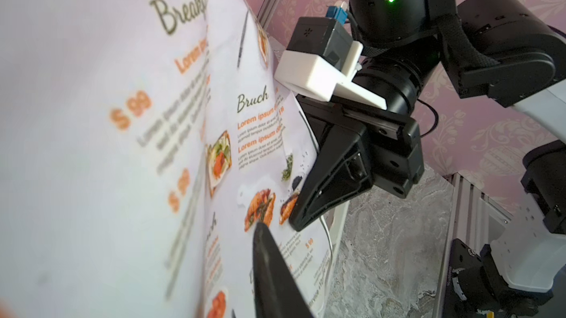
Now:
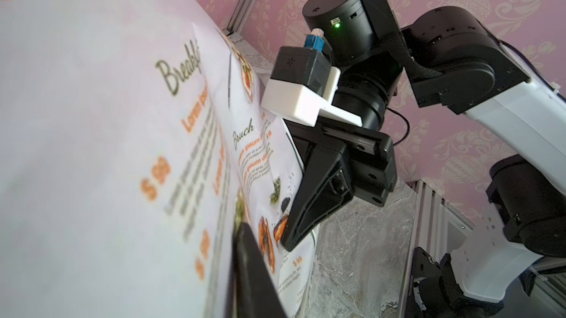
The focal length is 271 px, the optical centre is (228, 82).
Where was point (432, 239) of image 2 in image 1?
[472, 232]
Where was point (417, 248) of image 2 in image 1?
[455, 240]
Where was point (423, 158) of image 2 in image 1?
[459, 150]
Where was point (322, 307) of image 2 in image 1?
[357, 290]
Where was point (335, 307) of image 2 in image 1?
[370, 291]
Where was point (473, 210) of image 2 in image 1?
[516, 204]
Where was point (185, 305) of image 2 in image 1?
moved
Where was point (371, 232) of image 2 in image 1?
[406, 222]
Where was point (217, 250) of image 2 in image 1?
moved
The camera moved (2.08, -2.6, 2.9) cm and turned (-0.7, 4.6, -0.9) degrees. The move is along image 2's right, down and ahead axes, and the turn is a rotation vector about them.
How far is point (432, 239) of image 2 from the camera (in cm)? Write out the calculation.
In image 1: (472, 232)
Lens distortion: small, but non-square pixels can throw off triangulation
Depth ≈ 67.7 cm
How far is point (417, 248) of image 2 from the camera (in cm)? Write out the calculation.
In image 1: (455, 240)
Lens distortion: small, but non-square pixels can throw off triangulation
Depth ≈ 63.5 cm
